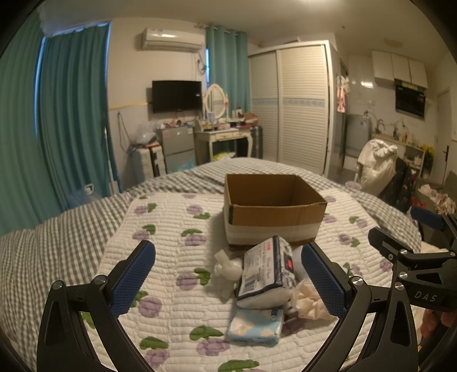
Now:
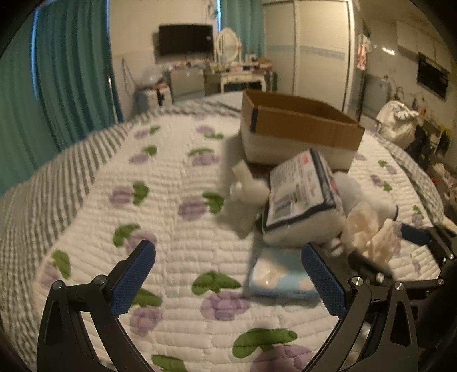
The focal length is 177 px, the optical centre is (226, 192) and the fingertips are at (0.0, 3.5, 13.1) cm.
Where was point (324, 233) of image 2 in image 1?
[277, 300]
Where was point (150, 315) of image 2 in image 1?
[160, 354]
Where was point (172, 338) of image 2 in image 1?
[177, 368]
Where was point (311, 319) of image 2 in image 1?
[270, 354]
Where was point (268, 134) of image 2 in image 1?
[242, 225]
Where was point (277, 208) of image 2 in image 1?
[246, 283]
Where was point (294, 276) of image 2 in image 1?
[257, 328]
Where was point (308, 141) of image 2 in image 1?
[274, 226]
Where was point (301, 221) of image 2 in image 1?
[260, 295]
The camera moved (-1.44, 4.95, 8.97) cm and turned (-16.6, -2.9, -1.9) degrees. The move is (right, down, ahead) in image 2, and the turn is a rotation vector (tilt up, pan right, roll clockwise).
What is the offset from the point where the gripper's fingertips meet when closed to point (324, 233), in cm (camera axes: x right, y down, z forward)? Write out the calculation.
Match in image 1: (277, 300)
Lens distortion: too large to triangulate
Estimated depth ≈ 14.4 cm
Right of the camera ≈ 9.1 cm
Down from the camera ≈ 3.8 cm
Offset = (right, down, depth) - fingertips = (9.1, 3.8, 14.4) - (0.0, 3.5, 13.1) = (9.1, 0.3, 1.3) cm
Is that point where the fingertips would close? no
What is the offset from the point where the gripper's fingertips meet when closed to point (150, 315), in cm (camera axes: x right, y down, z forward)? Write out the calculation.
Match in image 1: (160, 354)
Lens distortion: too large to triangulate
Estimated depth ≈ 13.6 cm
Right of the camera ≈ -7.8 cm
Down from the camera ≈ 12.6 cm
Offset = (right, down, depth) - fingertips = (-7.8, 12.6, 13.6) - (0.0, 3.5, 13.1) = (-7.8, 9.1, 0.5) cm
Is that point where the fingertips would close? no
